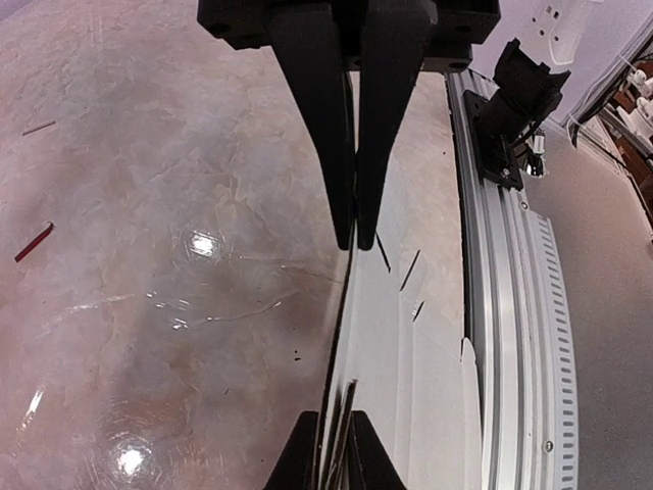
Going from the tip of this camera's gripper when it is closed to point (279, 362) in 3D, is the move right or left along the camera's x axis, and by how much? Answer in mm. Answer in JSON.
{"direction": "left", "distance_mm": 33}

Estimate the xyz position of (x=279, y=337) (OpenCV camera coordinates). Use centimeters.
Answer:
(-3.2, 6.0, 23.3)

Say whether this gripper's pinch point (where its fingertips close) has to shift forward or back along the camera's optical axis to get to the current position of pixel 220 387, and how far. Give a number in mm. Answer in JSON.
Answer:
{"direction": "forward", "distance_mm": 109}

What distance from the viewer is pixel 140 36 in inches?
14.14

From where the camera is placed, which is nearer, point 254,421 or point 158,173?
point 254,421

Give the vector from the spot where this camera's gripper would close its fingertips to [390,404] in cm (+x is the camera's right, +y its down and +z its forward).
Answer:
(3.8, 4.9, 11.5)

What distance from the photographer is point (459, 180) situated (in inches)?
15.30

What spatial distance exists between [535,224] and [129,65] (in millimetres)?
508

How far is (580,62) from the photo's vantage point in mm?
493

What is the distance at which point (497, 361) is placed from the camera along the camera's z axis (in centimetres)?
27.4

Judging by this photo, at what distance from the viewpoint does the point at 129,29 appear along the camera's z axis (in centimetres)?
36.2

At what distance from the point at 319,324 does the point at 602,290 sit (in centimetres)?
38.9

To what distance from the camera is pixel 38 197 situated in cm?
22.0

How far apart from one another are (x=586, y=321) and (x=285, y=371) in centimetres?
34.4

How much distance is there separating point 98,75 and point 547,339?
54.1cm

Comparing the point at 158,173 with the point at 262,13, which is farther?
the point at 158,173

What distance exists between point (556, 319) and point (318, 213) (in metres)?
0.267

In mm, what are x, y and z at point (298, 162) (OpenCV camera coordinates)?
(-26, -75, 320)

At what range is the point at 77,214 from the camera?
0.226 m

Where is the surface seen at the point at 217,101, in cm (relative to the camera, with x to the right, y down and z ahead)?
(-11.0, -14.5, 33.2)

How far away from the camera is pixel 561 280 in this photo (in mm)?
353

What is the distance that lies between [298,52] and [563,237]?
0.444 m

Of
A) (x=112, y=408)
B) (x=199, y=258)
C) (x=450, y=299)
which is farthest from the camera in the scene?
(x=450, y=299)

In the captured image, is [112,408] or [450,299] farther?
[450,299]

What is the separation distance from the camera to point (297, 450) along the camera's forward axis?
0.072 metres

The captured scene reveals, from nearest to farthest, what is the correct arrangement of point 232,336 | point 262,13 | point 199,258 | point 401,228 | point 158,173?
1. point 262,13
2. point 232,336
3. point 199,258
4. point 158,173
5. point 401,228

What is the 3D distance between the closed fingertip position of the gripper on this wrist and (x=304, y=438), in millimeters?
19
